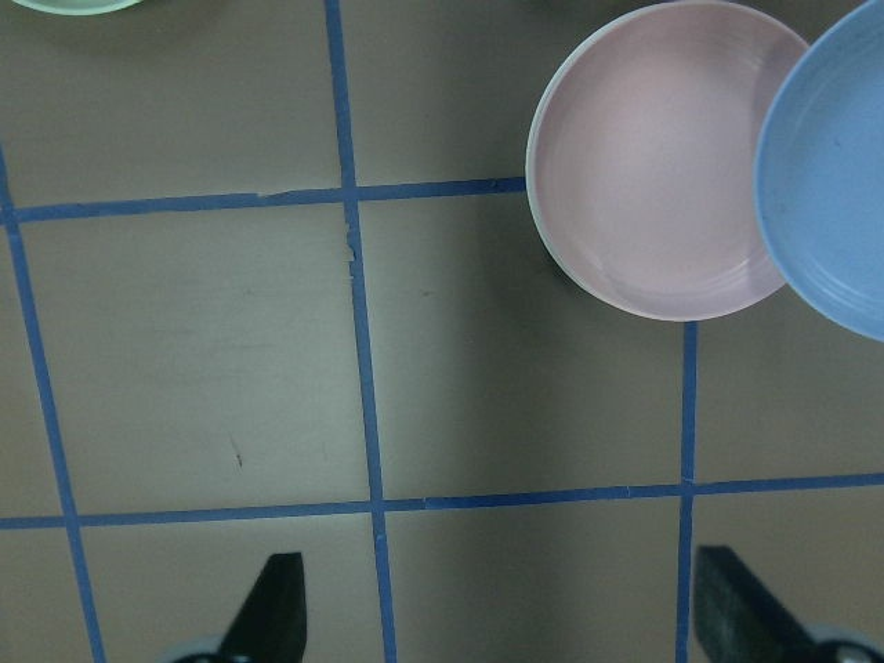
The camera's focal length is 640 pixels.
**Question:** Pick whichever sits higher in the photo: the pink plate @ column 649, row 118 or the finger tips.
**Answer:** In the photo, the pink plate @ column 649, row 118 appears higher than the finger tips.

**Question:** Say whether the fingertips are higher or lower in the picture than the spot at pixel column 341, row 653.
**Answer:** The fingertips are higher in the picture.

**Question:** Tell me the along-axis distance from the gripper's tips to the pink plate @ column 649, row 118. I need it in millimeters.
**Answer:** Estimated 292 millimetres.

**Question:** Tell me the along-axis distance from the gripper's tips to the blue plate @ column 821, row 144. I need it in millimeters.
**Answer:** Estimated 244 millimetres.

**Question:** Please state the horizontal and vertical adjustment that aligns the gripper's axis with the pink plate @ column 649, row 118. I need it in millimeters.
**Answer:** It needs 122 millimetres to the right and 171 millimetres up.

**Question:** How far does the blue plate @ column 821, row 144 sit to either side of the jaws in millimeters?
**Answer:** It's 211 millimetres to the right.

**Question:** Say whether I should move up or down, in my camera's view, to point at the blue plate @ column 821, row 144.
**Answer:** Up, in its own frame.

